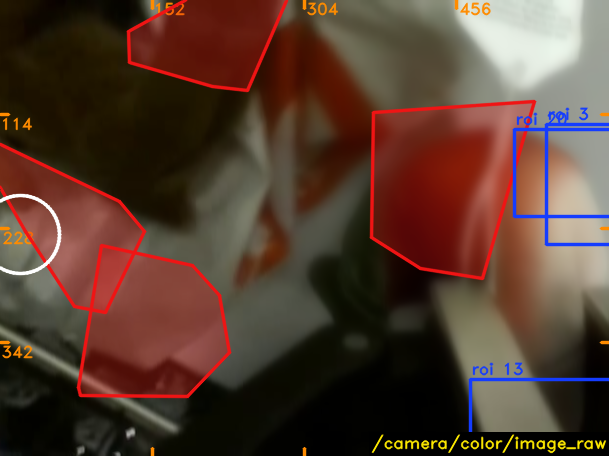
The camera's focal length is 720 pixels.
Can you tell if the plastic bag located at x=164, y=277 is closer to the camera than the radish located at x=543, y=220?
No
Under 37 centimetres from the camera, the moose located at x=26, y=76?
Yes
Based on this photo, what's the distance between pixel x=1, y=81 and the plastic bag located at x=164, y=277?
9.9 centimetres
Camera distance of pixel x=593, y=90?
24.4 centimetres
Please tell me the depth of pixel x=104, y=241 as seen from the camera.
30.9 centimetres
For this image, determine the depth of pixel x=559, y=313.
12.0 centimetres
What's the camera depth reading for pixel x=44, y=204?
30.8 centimetres
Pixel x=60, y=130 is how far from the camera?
24.3 centimetres
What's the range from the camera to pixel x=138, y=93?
21.8 centimetres
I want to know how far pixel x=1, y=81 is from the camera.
24.3 centimetres
